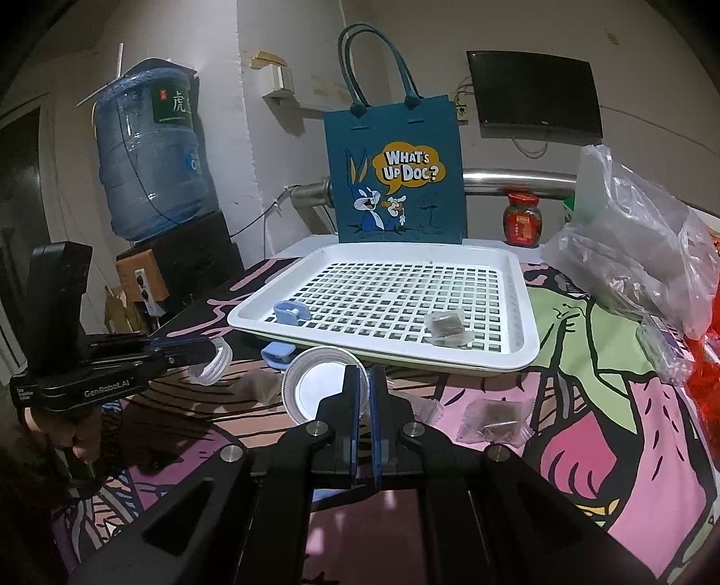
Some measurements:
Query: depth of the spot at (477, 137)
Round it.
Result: I'd say 126 centimeters.
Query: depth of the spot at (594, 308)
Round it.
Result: I'd say 25 centimeters.
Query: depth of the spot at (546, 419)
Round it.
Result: I'd say 16 centimeters.
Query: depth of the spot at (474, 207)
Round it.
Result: I'd say 143 centimeters.
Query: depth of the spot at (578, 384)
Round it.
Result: I'd say 17 centimeters.
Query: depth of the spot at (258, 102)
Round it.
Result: I'd say 50 centimeters.
